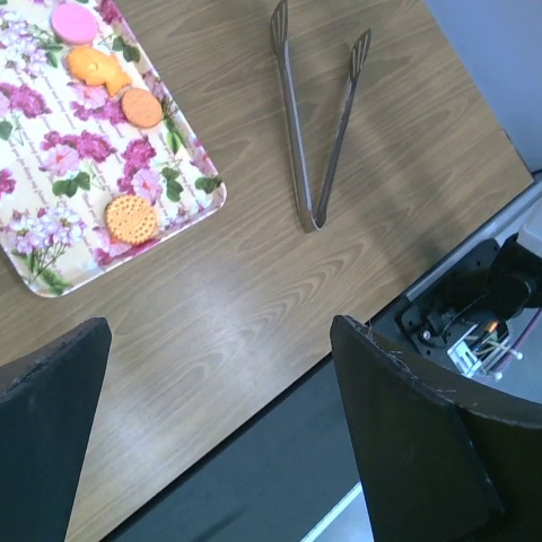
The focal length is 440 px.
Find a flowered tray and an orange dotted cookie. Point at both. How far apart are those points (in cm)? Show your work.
Flowered tray: at (41, 147), depth ~ 41.3 cm
Orange dotted cookie: at (131, 219), depth ~ 41.8 cm
Gap in the image plane ~ 10.8 cm
Depth gap = 41.8 - 41.3 = 0.5 cm
Straight-line distance = sqrt(gap in the image plane**2 + depth gap**2) = sqrt(10.8**2 + 0.5**2) = 10.8 cm
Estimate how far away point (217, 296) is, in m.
0.449
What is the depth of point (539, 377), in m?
0.582
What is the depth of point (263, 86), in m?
0.514
